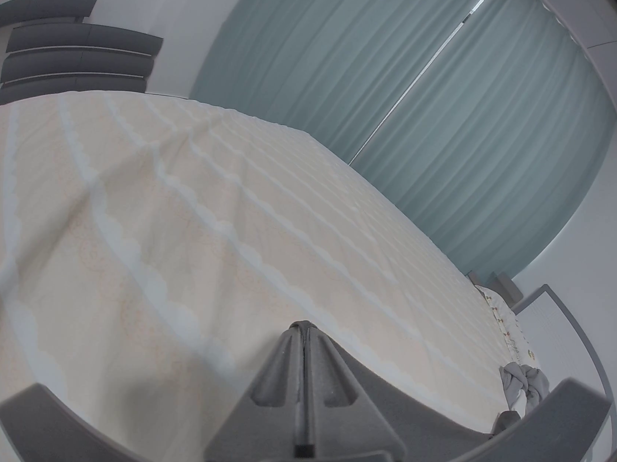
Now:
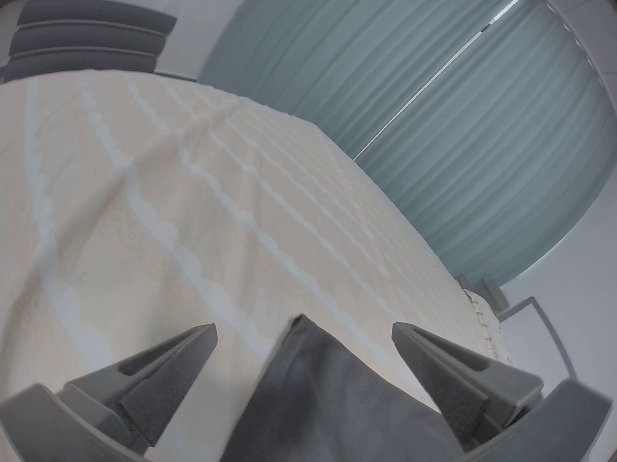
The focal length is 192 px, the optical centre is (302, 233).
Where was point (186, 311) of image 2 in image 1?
[147, 340]
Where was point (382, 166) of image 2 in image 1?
[380, 168]
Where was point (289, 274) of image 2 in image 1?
[275, 289]
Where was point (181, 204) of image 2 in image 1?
[150, 218]
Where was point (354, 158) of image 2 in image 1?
[350, 162]
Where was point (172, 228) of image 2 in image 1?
[137, 245]
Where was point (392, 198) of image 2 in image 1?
[392, 200]
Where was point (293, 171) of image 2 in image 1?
[283, 177]
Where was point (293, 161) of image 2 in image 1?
[283, 167]
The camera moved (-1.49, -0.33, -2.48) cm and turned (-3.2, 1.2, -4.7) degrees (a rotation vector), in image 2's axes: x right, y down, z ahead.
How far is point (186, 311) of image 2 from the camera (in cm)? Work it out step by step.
Same point in image 1: (147, 340)
Lens distortion: too large to triangulate
Depth ≈ 9.7 cm
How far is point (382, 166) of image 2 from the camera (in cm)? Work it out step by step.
Same point in image 1: (380, 168)
Lens distortion: too large to triangulate
Depth ≈ 120.6 cm
